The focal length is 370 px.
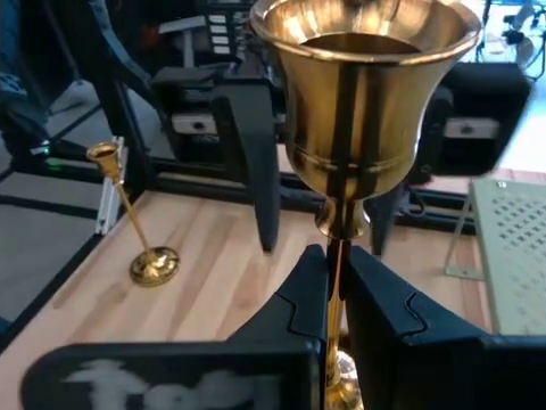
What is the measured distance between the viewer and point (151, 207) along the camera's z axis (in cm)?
62.8

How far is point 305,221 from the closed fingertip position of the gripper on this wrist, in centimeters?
46.5

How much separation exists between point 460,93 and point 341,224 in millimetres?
117

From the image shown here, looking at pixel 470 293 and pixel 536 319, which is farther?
pixel 470 293

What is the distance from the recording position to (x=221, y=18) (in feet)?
5.195

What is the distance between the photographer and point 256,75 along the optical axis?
0.555 ft

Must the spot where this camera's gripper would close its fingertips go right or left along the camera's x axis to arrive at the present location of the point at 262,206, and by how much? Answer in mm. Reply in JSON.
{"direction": "left", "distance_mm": 24}

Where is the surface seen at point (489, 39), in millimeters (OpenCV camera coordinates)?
(1672, -1279, 2687)

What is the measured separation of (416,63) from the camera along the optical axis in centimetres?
6.1

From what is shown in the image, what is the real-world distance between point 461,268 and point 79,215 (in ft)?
1.939

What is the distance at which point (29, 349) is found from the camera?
0.449m

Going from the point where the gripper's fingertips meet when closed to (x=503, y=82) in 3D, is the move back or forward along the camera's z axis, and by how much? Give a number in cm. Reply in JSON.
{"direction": "forward", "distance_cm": 4.7}

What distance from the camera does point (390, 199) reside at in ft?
0.454

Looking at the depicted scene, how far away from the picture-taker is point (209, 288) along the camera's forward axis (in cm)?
49.2

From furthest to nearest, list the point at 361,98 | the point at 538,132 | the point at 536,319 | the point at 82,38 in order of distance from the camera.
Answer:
the point at 538,132 → the point at 82,38 → the point at 536,319 → the point at 361,98

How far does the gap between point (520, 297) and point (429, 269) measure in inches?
8.39

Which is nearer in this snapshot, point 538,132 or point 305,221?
point 305,221

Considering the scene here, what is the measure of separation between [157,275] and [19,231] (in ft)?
0.868

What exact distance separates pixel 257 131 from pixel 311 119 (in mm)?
96

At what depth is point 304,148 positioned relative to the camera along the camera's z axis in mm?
79

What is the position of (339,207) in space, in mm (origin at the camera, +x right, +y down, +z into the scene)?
(15, 1, 84)

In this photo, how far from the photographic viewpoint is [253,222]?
58.2cm

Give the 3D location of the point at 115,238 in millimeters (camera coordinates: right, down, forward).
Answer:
(-235, 50, 578)

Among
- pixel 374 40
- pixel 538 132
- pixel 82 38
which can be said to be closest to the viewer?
pixel 374 40

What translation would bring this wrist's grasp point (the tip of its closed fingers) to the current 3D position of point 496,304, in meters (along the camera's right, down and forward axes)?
(0.151, 0.058, 0.160)

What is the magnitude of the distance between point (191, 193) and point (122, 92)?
18.6cm

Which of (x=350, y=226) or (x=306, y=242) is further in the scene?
(x=306, y=242)
